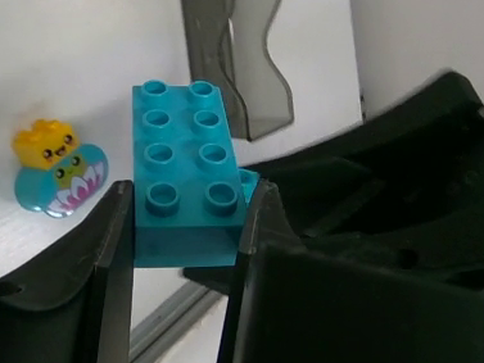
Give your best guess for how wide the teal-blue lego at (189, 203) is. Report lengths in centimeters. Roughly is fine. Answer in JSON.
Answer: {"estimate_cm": 3}
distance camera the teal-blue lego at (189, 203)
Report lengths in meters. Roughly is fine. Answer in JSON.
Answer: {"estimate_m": 0.14}
